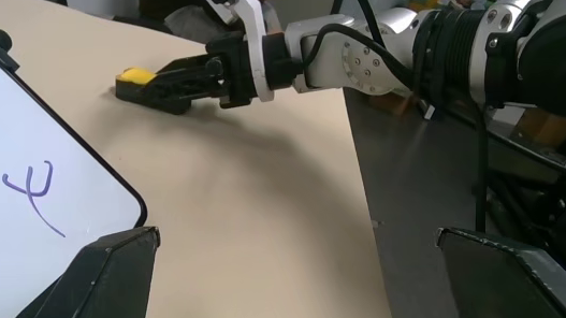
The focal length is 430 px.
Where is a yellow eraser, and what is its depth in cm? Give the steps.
Position in the image: (134, 74)
Endpoints: (122, 73), (153, 78)
Apparent span = sqrt((153 - 122)^2 + (78 - 73)^2) = 31 px
Actual span: about 3.0 cm
Depth = focal length * actual span / apparent span = 430 * 3.0 / 31 = 41.6 cm
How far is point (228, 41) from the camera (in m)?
0.377
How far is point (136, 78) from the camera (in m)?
0.408
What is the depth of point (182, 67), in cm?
39.8
